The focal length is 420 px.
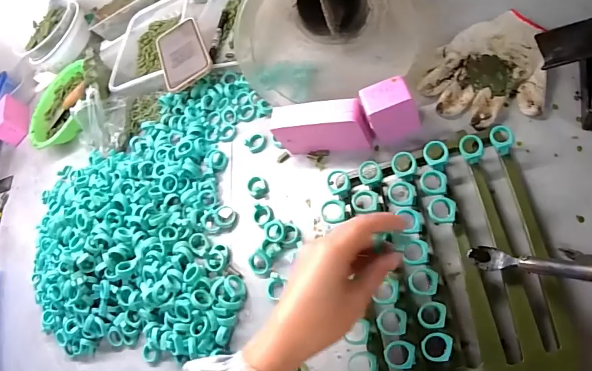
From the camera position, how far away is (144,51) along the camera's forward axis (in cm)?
76.2

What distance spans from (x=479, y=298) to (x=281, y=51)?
43.8 cm

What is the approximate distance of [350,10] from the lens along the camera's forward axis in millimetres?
594

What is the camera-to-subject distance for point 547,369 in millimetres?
307

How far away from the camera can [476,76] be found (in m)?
0.477

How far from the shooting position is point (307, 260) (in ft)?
1.051

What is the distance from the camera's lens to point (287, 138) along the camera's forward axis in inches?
20.34

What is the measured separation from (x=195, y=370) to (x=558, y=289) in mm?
339

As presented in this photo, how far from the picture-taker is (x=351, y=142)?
0.500m

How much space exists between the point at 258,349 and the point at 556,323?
0.276 m

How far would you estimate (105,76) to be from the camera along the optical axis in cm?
70.8

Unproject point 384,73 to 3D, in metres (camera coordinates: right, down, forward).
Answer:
(0.106, -0.140, 0.496)

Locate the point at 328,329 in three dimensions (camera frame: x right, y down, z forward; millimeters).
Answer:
(23, 107, 298)

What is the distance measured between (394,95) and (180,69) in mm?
351

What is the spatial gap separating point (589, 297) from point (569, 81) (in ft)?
0.905

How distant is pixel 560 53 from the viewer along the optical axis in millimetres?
392

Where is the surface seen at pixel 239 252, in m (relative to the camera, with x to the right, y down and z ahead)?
(-0.071, 0.083, 0.519)
